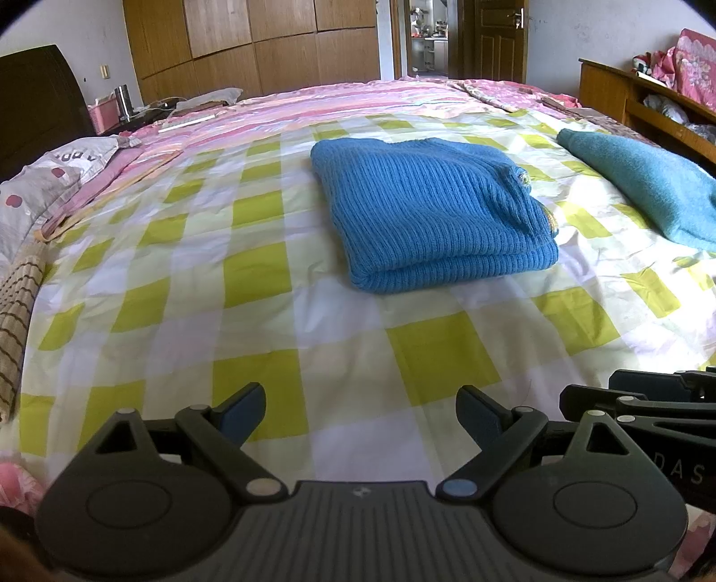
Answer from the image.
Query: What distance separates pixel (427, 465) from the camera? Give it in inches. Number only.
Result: 5.8
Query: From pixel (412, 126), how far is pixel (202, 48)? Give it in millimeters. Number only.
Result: 2037
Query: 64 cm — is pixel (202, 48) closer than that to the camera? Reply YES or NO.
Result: NO
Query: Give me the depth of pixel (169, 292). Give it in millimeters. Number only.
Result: 252
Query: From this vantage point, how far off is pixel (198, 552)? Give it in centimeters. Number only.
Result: 3.9
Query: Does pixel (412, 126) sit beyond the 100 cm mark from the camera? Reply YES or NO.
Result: NO
